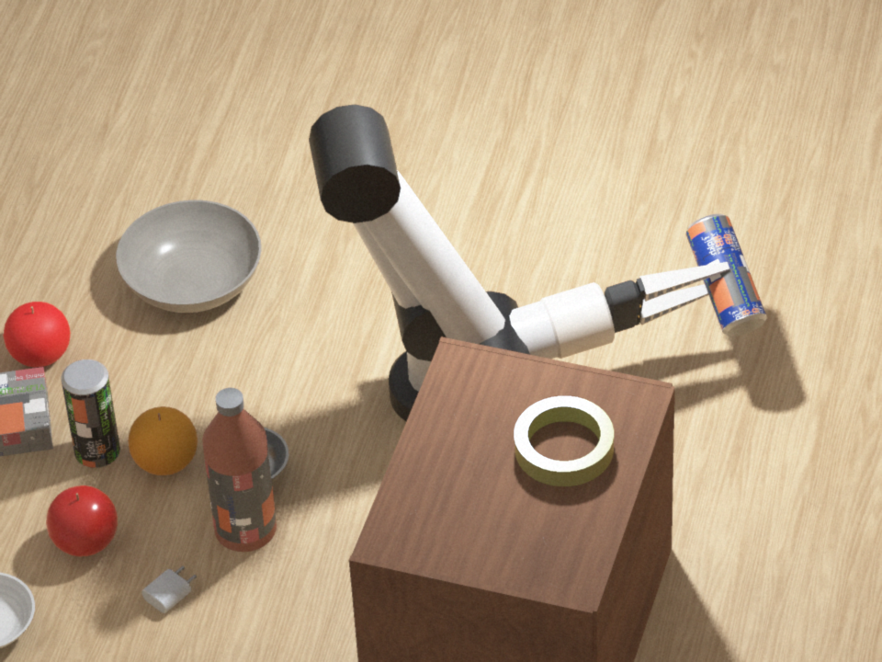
Question: Please tell me the depth of the bottle at column 239, row 475 as seen from the camera.
[A] 3.70 meters
[B] 6.42 meters
Answer: A

Question: how far is it the bowl at column 189, row 255 to the charger at column 167, row 589
[A] 0.53 meters
[B] 0.84 meters
Answer: A

Question: If I'm looking through this camera, how far away is the spot at column 219, row 440?
[A] 3.68 meters
[B] 12.32 meters
[C] 6.74 meters
Answer: A

Question: Give me the depth of the charger at column 167, row 589.
[A] 1.84 meters
[B] 3.74 meters
Answer: B

Question: Report the depth value at the can at column 730, row 284.
[A] 1.17 meters
[B] 3.85 meters
[C] 6.98 meters
[D] 2.12 meters
Answer: B

